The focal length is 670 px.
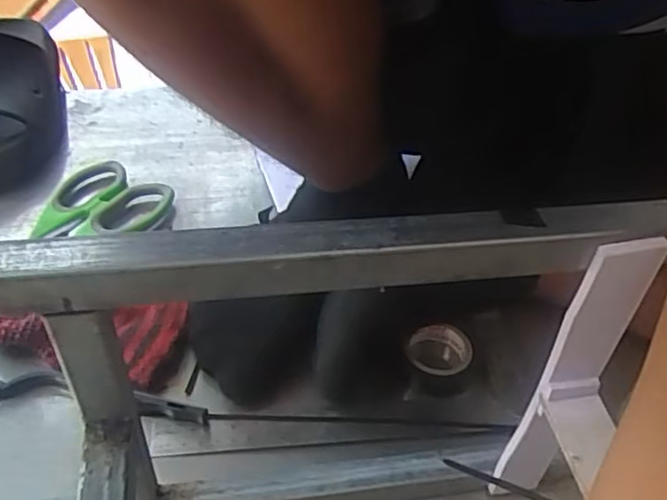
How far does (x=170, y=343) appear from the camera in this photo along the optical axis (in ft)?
1.47

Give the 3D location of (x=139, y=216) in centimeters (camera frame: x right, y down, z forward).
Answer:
(-15.9, -2.7, 54.7)

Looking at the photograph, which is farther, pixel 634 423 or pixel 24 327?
pixel 24 327

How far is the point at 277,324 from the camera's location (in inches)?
17.96

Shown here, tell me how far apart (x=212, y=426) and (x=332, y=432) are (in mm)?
76

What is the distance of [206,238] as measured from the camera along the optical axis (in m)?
0.24

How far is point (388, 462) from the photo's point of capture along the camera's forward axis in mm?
388

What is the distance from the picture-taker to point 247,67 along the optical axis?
0.30 m

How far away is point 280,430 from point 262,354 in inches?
2.11

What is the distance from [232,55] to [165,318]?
0.22 m

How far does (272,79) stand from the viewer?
308mm

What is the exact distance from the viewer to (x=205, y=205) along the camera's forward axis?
1.885 ft

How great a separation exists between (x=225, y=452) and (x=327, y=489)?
0.07 metres

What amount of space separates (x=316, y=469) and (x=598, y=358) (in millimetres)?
171

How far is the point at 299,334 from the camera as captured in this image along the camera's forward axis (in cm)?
45.6

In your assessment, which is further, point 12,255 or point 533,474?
point 533,474

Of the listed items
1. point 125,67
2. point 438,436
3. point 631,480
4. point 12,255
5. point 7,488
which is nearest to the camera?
point 631,480

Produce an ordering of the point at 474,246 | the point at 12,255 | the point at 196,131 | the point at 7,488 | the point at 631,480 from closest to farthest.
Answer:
the point at 631,480 → the point at 12,255 → the point at 474,246 → the point at 7,488 → the point at 196,131

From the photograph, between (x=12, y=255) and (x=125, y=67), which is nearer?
(x=12, y=255)

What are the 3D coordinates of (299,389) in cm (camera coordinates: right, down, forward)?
(-2.3, 9.2, 43.7)

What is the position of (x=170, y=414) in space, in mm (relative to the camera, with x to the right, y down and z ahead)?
(-103, 103, 415)

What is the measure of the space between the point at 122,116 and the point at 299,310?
315 millimetres

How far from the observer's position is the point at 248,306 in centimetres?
45.7
